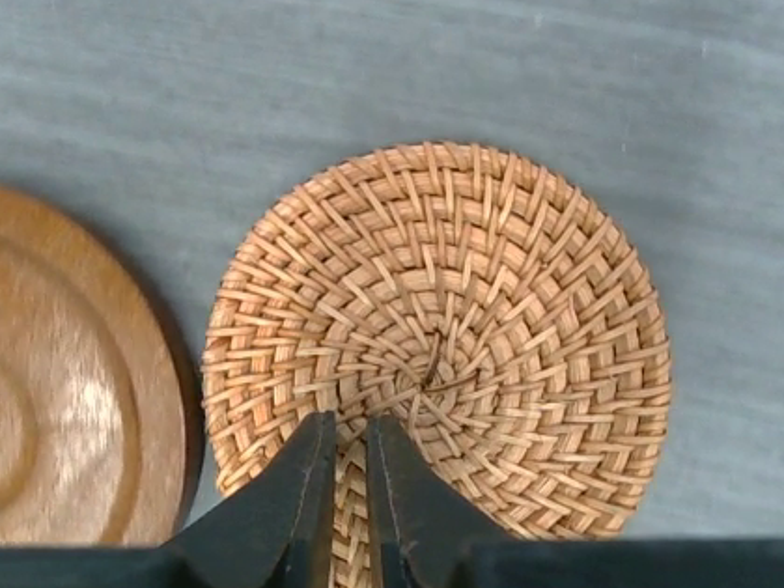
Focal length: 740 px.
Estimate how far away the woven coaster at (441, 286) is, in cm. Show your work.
Actual span ~ 9.5 cm
Opposite edges: (208, 424), (656, 298)
Span in the image = sqrt((656 - 208)**2 + (424 - 298)**2) = 465 px
Distance from the camera = focal length * actual span / span in the image = 740 * 9.5 / 465 = 15.1 cm
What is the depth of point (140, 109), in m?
0.159
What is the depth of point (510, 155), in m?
0.147
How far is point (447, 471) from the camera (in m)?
0.151
